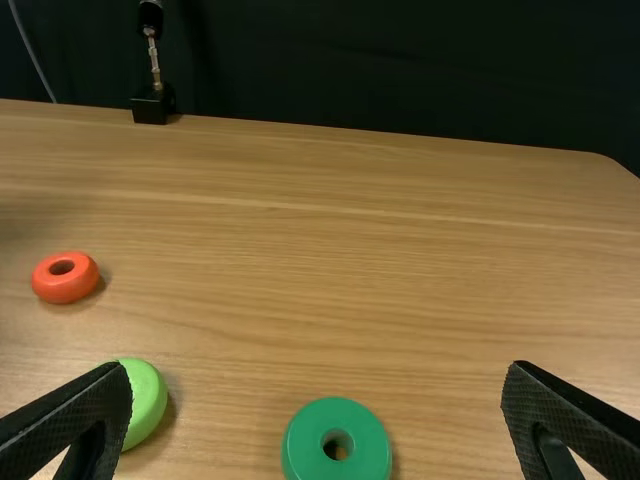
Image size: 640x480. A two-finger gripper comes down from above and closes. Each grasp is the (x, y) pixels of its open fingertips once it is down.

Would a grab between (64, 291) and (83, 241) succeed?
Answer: No

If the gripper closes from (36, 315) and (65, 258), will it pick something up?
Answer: Yes

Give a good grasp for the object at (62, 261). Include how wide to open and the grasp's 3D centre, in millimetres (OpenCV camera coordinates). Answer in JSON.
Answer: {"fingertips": [[18, 302], [114, 268]], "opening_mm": 66, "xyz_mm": [-186, 33, 293]}

